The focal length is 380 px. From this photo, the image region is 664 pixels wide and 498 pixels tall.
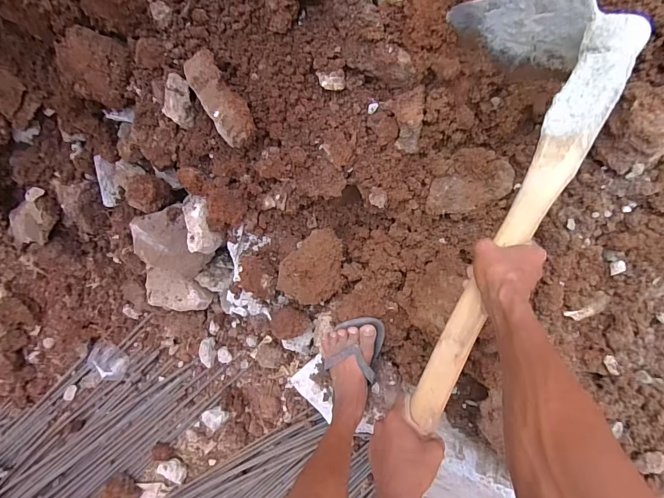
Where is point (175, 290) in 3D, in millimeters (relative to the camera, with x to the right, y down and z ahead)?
(-411, 109, 992)

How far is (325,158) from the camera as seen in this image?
0.701m

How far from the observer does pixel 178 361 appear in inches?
42.48

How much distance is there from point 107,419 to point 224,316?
476mm

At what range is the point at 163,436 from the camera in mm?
1077

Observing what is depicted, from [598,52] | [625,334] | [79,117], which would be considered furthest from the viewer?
[79,117]

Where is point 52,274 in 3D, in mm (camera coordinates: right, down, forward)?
(-858, 80, 1157)

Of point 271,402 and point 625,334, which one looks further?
point 271,402

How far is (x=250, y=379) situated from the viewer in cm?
104.8

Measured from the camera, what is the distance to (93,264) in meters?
1.118

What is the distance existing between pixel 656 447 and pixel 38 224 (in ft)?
4.720

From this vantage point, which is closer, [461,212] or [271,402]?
[461,212]

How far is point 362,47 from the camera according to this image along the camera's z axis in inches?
25.43

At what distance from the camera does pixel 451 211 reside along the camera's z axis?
670mm

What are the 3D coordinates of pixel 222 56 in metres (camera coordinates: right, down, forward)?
(-0.212, -0.371, 0.727)

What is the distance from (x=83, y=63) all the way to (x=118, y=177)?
0.883 feet

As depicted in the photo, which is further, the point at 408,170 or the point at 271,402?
the point at 271,402

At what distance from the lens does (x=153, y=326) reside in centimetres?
110.8

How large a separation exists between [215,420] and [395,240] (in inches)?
28.63

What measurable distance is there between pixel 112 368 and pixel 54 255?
0.365 meters

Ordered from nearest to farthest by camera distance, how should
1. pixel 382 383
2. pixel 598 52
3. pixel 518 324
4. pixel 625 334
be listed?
pixel 518 324
pixel 598 52
pixel 625 334
pixel 382 383

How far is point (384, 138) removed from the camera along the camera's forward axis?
0.688 m

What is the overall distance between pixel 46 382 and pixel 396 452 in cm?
119.9
